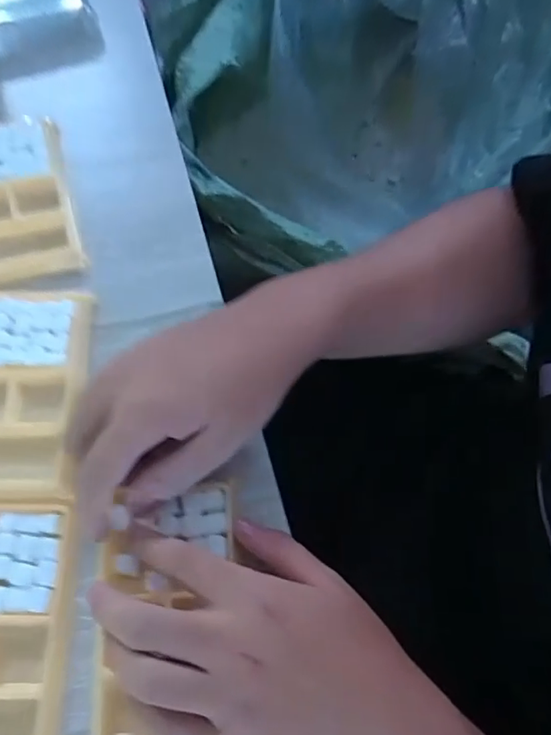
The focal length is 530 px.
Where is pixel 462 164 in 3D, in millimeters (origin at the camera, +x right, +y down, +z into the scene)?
(203, -219, 621)

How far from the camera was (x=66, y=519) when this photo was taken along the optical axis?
0.893 feet

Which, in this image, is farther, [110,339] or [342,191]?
[342,191]

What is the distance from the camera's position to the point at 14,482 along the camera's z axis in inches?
10.86

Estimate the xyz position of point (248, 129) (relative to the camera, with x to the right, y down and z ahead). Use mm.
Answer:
(-38, -312, 739)

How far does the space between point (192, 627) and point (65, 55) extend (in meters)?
0.443

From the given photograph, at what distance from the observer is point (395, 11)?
0.626m

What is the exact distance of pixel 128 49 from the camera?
1.500 feet

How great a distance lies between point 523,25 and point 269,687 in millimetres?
626

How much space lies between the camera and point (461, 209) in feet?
1.220

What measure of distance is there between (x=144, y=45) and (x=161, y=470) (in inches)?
15.15

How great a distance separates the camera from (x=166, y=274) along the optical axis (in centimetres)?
35.4

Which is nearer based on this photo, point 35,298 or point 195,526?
point 195,526

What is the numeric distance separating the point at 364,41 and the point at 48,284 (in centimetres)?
50.9

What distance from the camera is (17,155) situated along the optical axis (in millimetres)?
377

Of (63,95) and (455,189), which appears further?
(455,189)

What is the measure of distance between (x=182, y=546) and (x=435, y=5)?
1.984 ft

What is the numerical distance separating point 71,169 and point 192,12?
261 mm

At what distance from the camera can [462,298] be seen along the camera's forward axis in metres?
0.343

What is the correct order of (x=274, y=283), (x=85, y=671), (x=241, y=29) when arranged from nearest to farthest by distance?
(x=85, y=671) → (x=274, y=283) → (x=241, y=29)

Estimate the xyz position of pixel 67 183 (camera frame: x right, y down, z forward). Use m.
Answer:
(-0.145, -0.126, 0.375)

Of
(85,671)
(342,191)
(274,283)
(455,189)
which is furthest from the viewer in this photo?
(342,191)

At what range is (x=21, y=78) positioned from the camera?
430 millimetres
